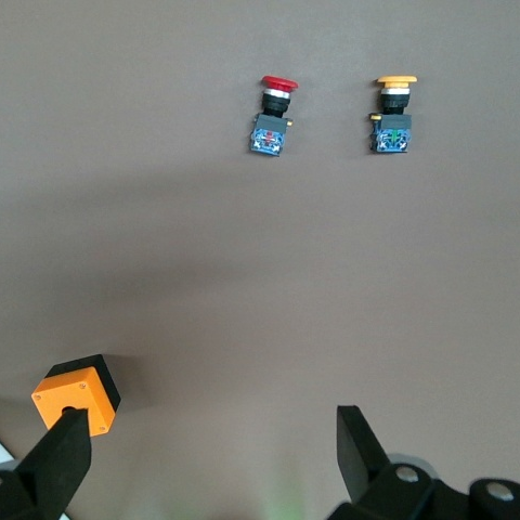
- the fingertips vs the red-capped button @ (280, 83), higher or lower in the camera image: lower
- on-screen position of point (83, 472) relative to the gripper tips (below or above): below
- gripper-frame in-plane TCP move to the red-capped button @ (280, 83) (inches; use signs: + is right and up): (+2.1, +8.2)
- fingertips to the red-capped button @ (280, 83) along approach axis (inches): 11.3
